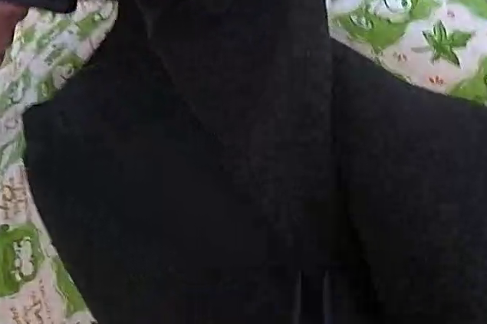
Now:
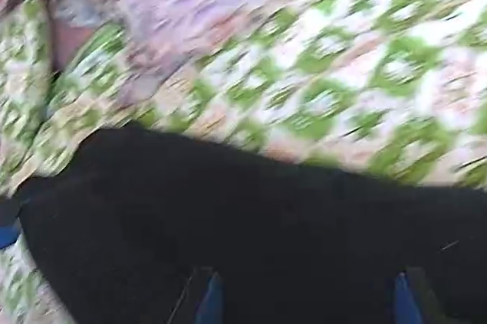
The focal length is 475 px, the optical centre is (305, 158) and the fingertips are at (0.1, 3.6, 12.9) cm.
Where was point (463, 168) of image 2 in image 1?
out of view
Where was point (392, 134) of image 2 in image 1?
[477, 65]
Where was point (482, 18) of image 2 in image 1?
out of view
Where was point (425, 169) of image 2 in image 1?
out of view
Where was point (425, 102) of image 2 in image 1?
out of view
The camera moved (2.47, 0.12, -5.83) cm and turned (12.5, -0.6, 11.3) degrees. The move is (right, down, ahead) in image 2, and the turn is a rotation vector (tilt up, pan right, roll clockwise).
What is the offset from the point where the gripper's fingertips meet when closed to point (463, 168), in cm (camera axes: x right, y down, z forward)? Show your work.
In image 1: out of view, so can't triangulate
Depth: about 22.2 cm
Right of the camera: about 7.7 cm
Down from the camera: about 0.5 cm
From the fingertips = (right, down, depth) - fingertips = (7.7, 0.5, 22.2) - (0.1, 3.6, 12.9) = (7.6, -3.1, 9.3) cm
Would closing now pinch that exact spot? no
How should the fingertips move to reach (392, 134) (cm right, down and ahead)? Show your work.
In image 1: (477, 65)
Lens distortion: too large to triangulate
Depth: about 25.9 cm
Right of the camera = (x - centre x) * depth / focal length = (392 - 305) * 25.9 / 475 = 4.7 cm
Down from the camera = (y - centre y) * depth / focal length = (134 - 158) * 25.9 / 475 = -1.3 cm
From the fingertips = (right, down, depth) - fingertips = (4.7, -1.3, 25.9) - (0.1, 3.6, 12.9) = (4.6, -4.9, 13.0) cm
Would closing now pinch that exact spot? no
